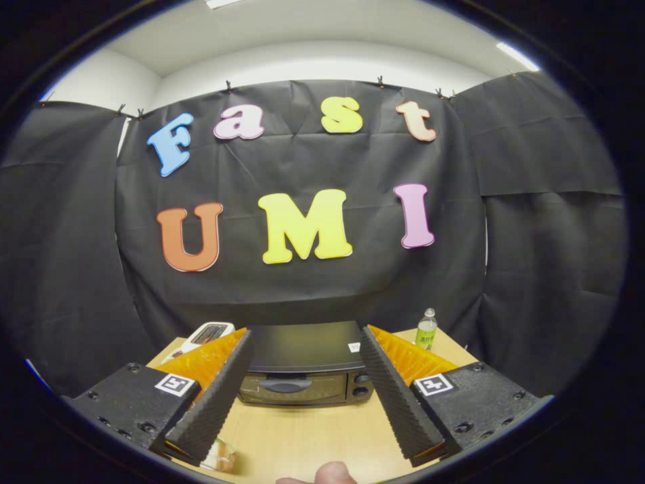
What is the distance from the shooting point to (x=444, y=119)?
2.906 feet

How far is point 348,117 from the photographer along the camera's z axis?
34.34 inches

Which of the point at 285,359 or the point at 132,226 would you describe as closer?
the point at 285,359

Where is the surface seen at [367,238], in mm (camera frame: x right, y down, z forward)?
(176, -14, 839)

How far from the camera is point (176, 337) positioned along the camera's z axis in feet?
2.346

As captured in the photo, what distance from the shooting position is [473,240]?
0.878 meters

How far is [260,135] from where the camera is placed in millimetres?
813

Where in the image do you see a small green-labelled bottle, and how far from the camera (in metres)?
[426, 329], 0.531 metres

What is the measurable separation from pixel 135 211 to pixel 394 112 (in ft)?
4.626

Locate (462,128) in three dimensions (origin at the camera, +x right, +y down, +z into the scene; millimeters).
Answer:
(831, -756, 876)

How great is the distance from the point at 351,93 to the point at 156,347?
1.812 m

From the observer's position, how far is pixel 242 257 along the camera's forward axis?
0.778 meters

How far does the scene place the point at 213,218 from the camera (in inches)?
30.37

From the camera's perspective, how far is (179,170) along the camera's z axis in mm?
756

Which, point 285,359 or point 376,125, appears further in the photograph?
point 376,125

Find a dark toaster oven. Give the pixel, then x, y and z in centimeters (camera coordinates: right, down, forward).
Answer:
(304, 370), at (-3.1, 29.4, 35.8)

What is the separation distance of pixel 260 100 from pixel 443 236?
1159 millimetres

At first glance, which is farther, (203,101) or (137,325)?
(203,101)

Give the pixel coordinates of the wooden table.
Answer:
(304, 433)

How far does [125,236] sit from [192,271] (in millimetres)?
418
